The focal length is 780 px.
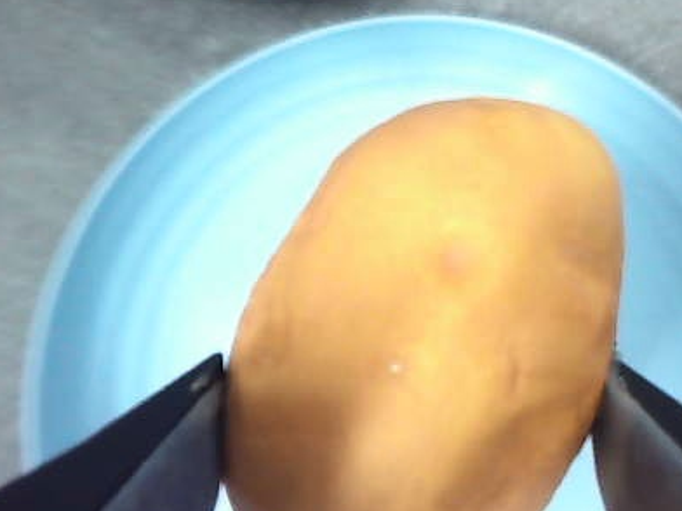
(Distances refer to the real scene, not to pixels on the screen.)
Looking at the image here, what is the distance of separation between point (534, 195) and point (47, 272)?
0.592 feet

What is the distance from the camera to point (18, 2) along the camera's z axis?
0.870 ft

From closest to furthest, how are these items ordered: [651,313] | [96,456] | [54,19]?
[96,456] < [651,313] < [54,19]

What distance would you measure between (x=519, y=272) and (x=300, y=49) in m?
0.139

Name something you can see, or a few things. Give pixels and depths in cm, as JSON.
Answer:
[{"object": "potato", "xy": [434, 341], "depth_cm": 9.9}, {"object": "plate", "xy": [155, 226], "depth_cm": 23.3}]

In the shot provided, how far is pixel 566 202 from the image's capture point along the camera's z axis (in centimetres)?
11.3

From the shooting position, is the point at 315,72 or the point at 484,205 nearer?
the point at 484,205

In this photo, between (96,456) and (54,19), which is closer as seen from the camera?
(96,456)

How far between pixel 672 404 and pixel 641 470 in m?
0.012

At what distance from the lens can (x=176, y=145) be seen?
22.9 cm

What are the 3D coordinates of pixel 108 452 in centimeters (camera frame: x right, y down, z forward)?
(-2.7, 2.3, 9.8)

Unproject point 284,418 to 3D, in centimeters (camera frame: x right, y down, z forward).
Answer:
(-0.7, 2.2, 10.6)

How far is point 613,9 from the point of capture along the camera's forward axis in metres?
0.236

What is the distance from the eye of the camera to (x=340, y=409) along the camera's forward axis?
0.101m

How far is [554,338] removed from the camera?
105 mm

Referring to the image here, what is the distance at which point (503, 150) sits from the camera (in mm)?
113

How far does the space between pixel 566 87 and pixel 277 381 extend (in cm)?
14.7

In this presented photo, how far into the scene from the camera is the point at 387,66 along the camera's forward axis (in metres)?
0.228
